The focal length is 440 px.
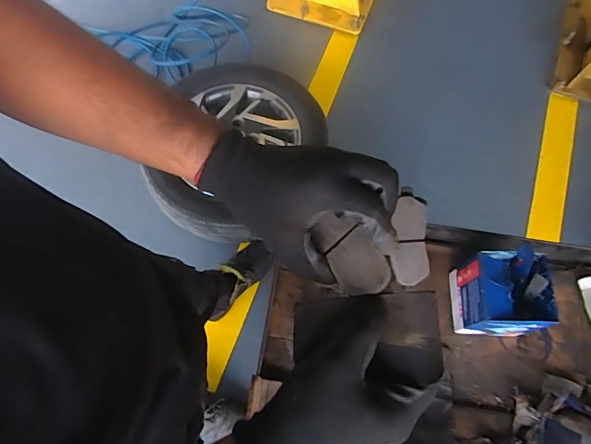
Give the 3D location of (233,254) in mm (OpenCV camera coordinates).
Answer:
(-197, 102, 1371)

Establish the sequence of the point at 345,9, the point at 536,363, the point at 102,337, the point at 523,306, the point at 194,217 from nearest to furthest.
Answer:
the point at 102,337 → the point at 523,306 → the point at 536,363 → the point at 194,217 → the point at 345,9

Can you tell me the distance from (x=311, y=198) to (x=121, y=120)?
0.507ft

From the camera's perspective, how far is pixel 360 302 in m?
0.344

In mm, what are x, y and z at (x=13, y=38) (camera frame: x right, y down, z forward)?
(-193, -125, 299)

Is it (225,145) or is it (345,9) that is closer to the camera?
(225,145)

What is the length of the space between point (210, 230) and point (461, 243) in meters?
0.867

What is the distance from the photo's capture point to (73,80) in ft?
1.029

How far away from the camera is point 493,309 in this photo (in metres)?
0.449

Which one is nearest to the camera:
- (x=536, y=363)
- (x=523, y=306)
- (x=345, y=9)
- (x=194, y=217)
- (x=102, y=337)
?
(x=102, y=337)

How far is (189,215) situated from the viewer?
4.179ft

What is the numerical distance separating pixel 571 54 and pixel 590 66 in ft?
0.536

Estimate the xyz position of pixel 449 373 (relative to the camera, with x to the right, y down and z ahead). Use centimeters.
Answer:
(18.0, 17.6, 50.8)

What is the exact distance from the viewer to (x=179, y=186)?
1.266 metres

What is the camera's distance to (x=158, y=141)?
33.2 cm

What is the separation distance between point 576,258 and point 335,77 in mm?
1487

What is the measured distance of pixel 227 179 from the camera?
13.30 inches

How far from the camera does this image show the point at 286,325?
1.673 ft

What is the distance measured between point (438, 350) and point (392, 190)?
122mm

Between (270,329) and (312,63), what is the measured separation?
5.268 feet

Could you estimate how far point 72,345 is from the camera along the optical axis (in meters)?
0.285

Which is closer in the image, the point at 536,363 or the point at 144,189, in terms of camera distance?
the point at 536,363

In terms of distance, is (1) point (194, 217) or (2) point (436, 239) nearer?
(2) point (436, 239)
